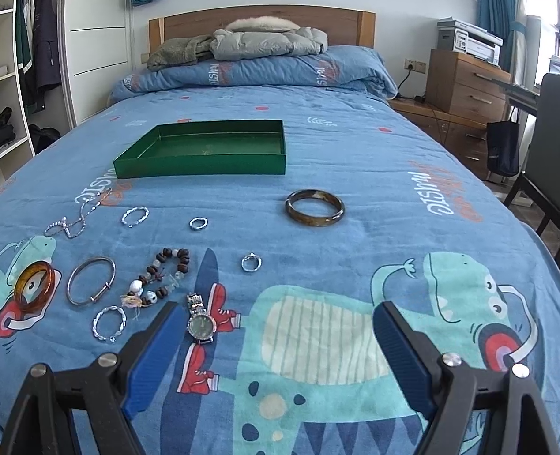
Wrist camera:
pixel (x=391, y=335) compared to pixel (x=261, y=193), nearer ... pixel (x=391, y=335)
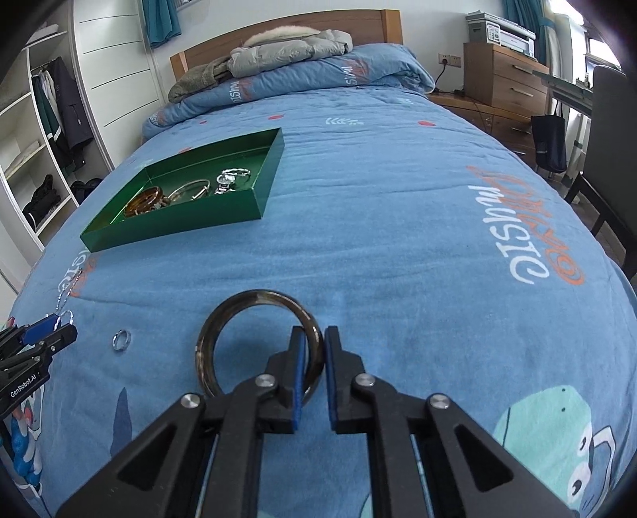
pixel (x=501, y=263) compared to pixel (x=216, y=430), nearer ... pixel (x=216, y=430)
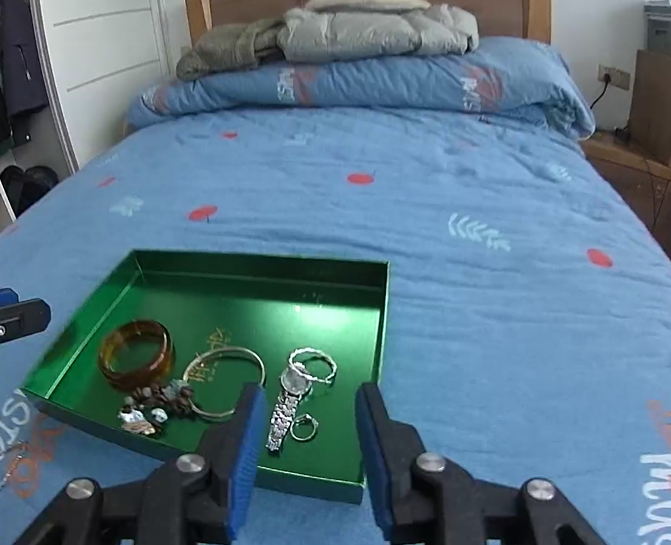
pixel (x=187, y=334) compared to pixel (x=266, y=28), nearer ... pixel (x=187, y=334)
